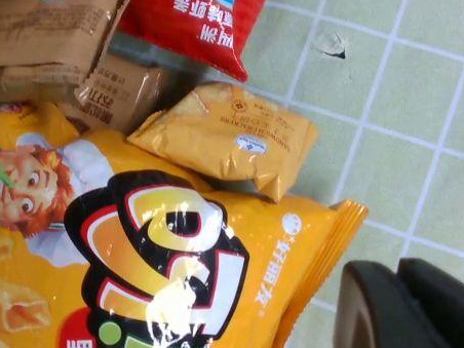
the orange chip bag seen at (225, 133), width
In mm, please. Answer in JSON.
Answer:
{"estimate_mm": 69}
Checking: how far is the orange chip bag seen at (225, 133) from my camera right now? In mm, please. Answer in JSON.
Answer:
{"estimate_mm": 296}
